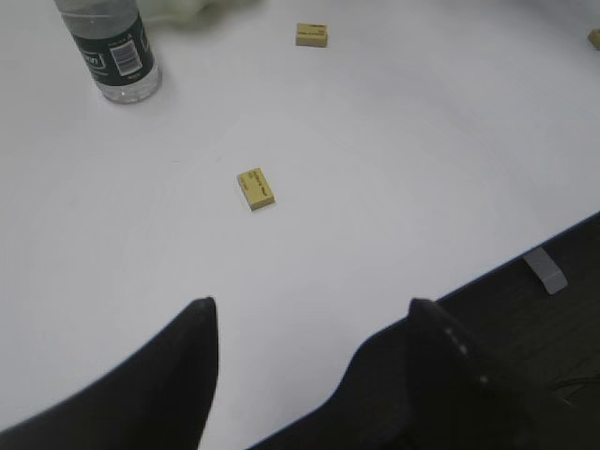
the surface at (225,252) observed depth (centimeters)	37
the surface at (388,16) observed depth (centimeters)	51
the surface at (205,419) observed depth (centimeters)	11
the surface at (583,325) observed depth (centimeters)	116
